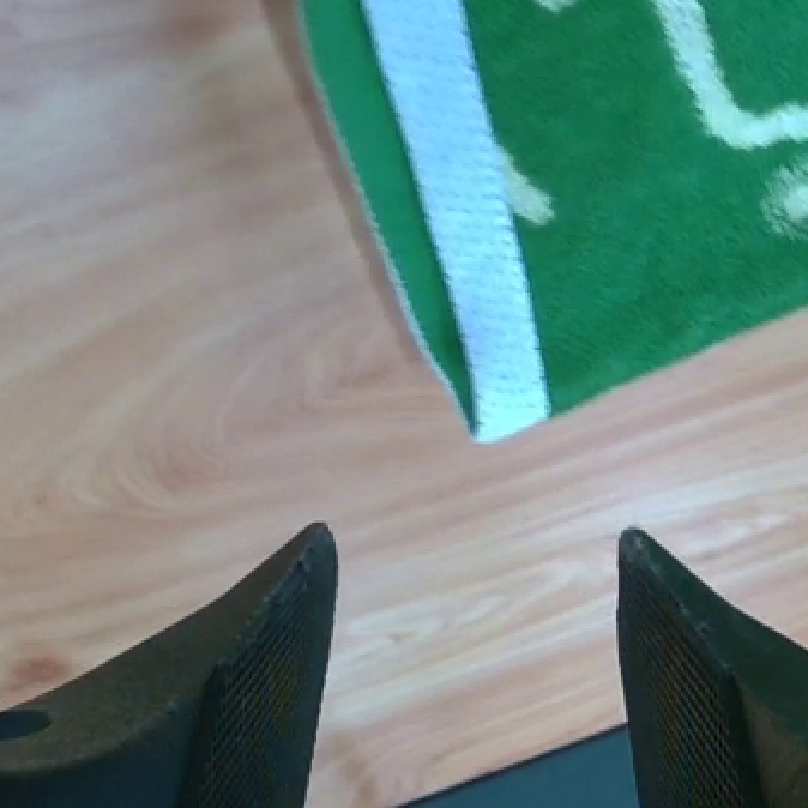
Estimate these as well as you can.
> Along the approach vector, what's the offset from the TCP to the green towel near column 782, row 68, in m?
0.104 m from the fingertips.
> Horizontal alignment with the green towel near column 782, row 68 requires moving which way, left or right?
Right, that's it.
